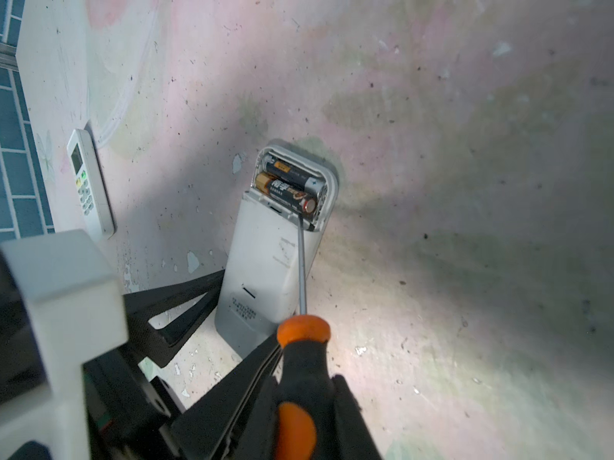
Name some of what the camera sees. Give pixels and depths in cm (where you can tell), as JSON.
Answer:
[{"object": "screwdriver", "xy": [302, 358]}, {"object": "remote control", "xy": [267, 254], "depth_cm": 14.9}, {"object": "askew battery", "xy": [287, 189], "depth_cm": 14.3}]

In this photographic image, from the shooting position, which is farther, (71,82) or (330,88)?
(71,82)

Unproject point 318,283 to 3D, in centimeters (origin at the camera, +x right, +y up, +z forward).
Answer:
(0.7, -3.0, 15.4)

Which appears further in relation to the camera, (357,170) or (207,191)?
(207,191)

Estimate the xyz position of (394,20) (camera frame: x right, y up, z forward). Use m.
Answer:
(0.038, 0.085, 0.117)

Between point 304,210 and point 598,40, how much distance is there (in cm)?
11.5

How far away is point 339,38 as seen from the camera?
132 mm

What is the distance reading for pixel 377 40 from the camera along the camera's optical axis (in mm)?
122

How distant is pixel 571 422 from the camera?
0.311ft

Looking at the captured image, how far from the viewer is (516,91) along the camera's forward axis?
0.316 feet

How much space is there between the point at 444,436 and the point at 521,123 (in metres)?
0.131

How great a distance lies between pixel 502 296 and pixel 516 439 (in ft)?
0.186

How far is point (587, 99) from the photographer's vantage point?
8.7cm

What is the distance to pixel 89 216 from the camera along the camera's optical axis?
1.086ft

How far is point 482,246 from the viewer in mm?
106

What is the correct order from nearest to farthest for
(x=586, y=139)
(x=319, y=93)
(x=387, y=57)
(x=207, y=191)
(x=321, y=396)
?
1. (x=321, y=396)
2. (x=586, y=139)
3. (x=387, y=57)
4. (x=319, y=93)
5. (x=207, y=191)

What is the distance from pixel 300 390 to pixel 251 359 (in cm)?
6.9

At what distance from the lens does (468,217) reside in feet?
0.353
